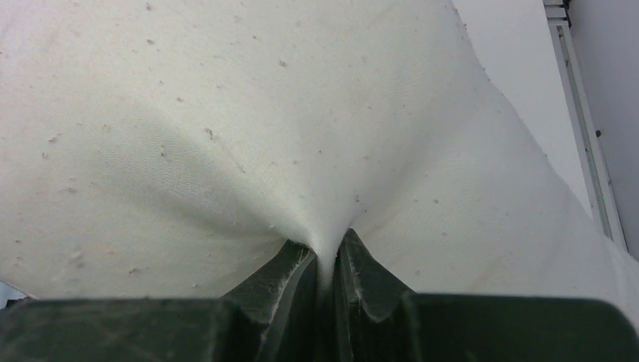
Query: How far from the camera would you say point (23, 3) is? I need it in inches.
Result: 5.2 inches
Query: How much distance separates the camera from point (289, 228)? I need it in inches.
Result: 4.4 inches
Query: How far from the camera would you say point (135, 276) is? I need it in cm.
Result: 13.1 centimeters
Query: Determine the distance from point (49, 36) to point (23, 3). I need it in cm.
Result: 1.7 centimeters
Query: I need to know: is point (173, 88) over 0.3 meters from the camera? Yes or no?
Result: no
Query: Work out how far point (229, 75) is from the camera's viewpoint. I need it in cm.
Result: 12.9 centimeters
